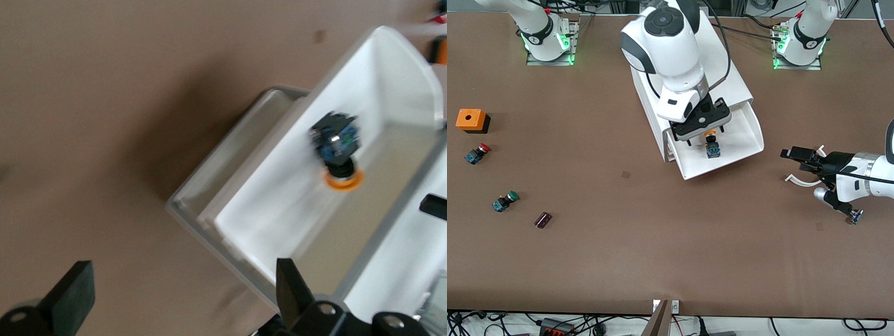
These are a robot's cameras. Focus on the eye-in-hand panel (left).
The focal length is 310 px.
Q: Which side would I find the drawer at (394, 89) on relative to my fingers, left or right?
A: Right
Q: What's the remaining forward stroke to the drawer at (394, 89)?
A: 21.5 cm
